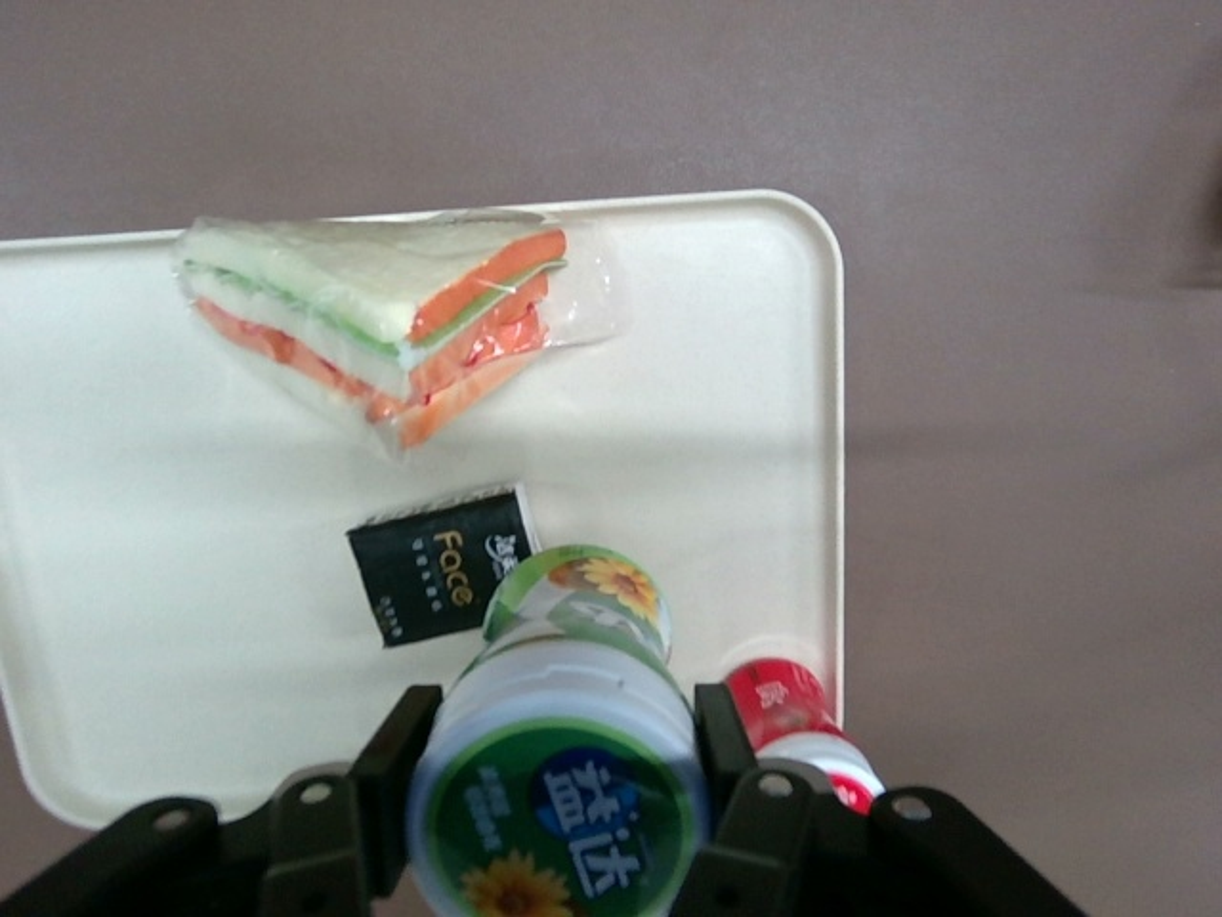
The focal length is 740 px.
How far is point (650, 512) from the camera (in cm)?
32.8
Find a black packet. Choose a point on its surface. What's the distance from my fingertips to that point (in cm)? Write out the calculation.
Where the fingertips would meet: pixel (573, 712), depth ≈ 15.5 cm
Black packet: pixel (434, 562), depth ≈ 30.0 cm
Forward = object depth - fingertip depth = 30.0 - 15.5 = 14.5 cm
Right of the fingertips ≈ -6.6 cm
Down from the fingertips ≈ -1.1 cm
Straight-line distance = √(forward² + right² + down²) = √(14.5² + (-6.6)² + (-1.1)²) = 16.0 cm
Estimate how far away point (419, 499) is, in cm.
32.5
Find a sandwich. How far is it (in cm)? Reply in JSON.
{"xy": [409, 319], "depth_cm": 20.9}
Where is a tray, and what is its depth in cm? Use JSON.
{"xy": [193, 650], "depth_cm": 33.9}
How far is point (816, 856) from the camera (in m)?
0.093
